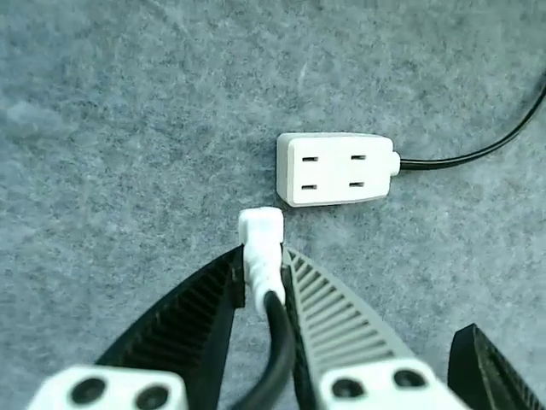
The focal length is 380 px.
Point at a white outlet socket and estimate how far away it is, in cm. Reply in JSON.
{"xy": [337, 167], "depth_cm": 17.3}
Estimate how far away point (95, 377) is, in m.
0.07
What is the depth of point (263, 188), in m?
0.18
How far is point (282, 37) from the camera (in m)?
0.18
